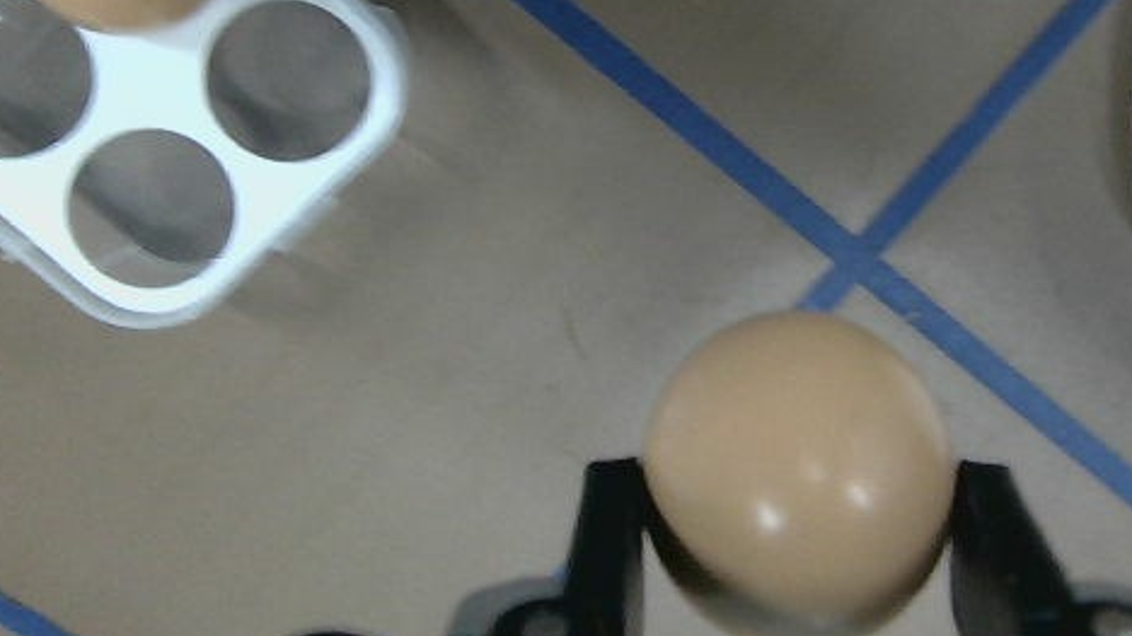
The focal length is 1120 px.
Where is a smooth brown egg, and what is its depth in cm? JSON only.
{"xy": [794, 455], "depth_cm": 13.2}
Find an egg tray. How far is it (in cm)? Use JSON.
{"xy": [134, 165], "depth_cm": 28.3}
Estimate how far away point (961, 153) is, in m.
0.324
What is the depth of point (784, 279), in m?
0.328
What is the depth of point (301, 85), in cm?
28.8
